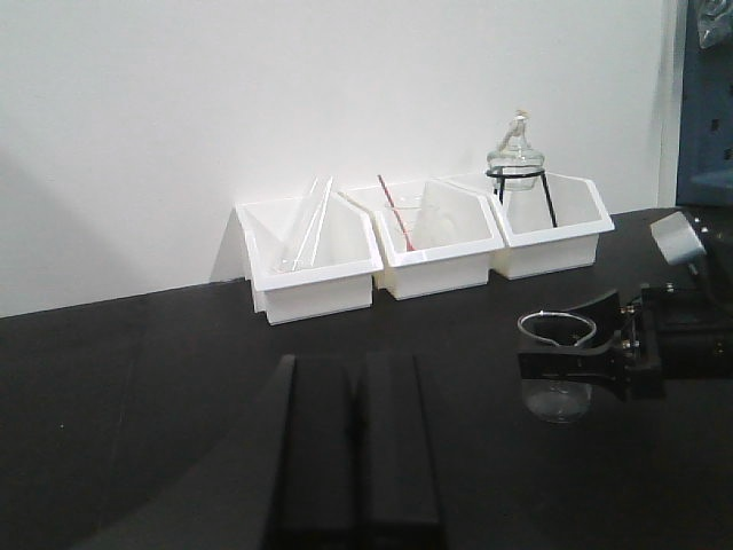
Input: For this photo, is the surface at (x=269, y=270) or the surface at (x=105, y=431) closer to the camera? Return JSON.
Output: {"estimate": "surface at (x=105, y=431)"}
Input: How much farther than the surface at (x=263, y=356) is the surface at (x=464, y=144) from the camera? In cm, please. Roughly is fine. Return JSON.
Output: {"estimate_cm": 32}
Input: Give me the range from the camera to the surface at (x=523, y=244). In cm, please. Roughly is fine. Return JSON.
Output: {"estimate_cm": 72}
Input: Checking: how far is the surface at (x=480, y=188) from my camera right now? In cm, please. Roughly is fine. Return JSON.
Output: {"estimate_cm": 91}
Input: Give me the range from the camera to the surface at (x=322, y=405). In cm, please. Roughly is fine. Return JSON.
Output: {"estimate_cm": 10}
